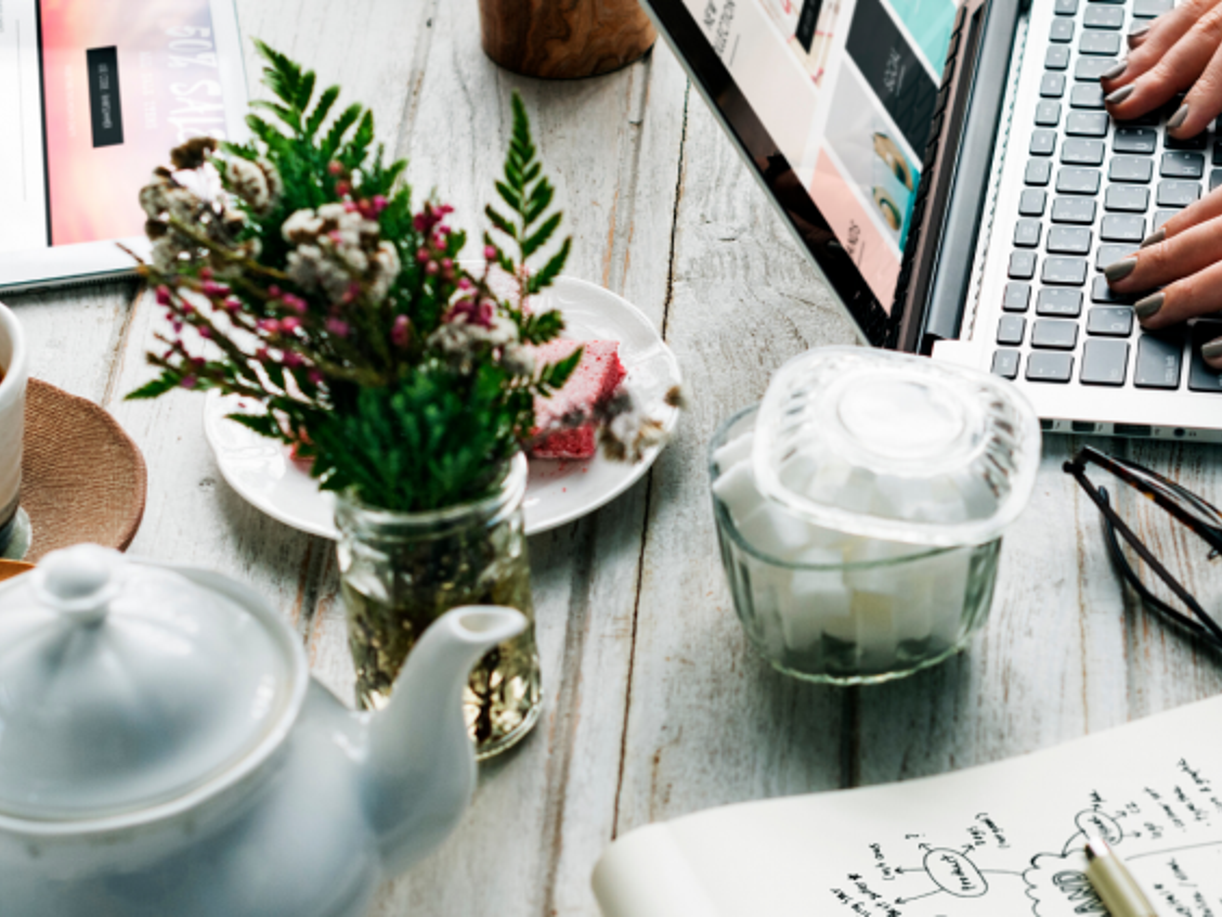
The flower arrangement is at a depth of fifty-two centimetres.
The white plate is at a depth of seventy-four centimetres.
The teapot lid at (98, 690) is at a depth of forty-nine centimetres.
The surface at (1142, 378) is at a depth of seventy-nine centimetres.
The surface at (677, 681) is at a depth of sixty-nine centimetres.
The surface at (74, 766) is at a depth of forty-nine centimetres.
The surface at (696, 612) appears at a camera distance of seventy-two centimetres.
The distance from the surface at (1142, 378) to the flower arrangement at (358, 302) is thirty-six centimetres.
